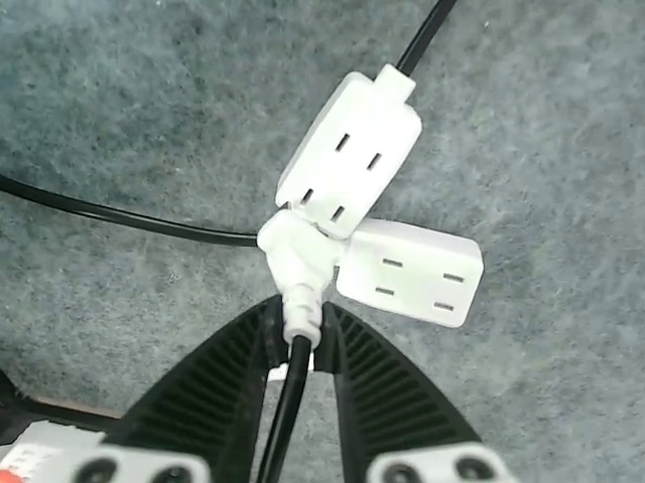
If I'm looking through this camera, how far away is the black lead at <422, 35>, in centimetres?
14.3 centimetres
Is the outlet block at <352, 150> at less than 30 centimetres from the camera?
yes
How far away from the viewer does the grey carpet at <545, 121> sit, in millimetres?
156 millimetres
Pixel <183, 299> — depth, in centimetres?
19.8 centimetres
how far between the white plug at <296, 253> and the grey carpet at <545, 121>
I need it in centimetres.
9.7 centimetres
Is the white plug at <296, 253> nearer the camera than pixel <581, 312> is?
yes
